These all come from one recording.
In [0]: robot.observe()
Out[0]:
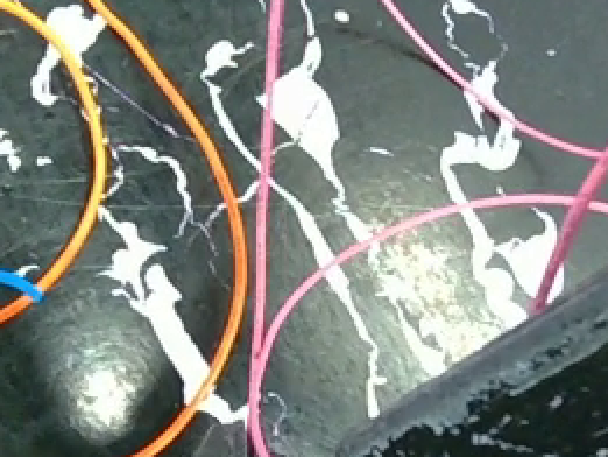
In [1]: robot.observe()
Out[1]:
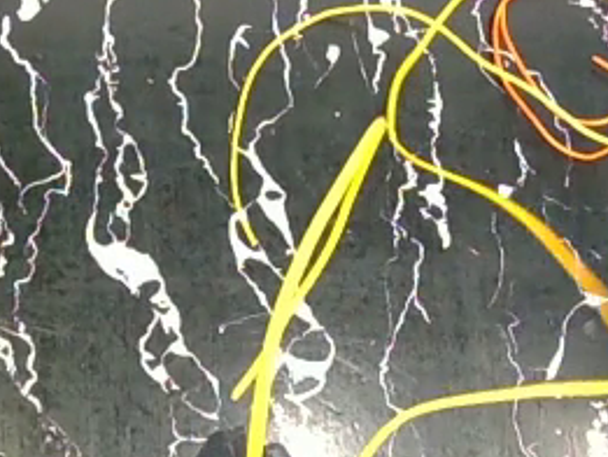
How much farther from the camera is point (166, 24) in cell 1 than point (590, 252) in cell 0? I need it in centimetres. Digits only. 16.5
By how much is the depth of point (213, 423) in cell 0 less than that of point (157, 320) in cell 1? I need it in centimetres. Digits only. 16.8
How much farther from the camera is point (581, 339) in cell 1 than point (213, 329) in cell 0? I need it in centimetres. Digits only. 19.7
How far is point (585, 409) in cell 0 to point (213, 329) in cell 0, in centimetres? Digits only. 11.5
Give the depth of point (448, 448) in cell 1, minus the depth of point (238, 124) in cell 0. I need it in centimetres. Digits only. 16.6
